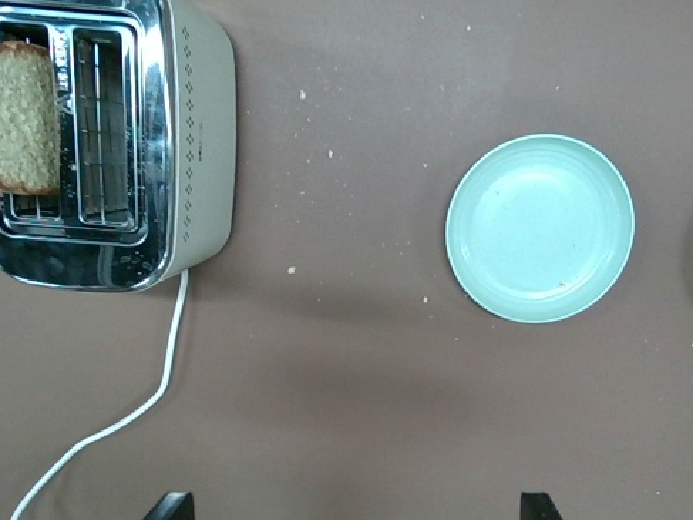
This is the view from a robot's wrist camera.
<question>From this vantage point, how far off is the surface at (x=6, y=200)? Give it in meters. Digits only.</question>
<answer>0.441</answer>
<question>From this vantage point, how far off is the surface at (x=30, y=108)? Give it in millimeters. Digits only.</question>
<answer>425</answer>
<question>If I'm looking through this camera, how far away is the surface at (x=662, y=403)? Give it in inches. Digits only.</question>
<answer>23.7</answer>
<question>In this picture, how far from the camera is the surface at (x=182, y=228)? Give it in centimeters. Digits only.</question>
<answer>45.8</answer>
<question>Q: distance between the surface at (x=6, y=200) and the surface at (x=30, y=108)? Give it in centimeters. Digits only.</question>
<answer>7.2</answer>
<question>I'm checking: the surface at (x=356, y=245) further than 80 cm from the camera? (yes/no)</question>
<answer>no</answer>
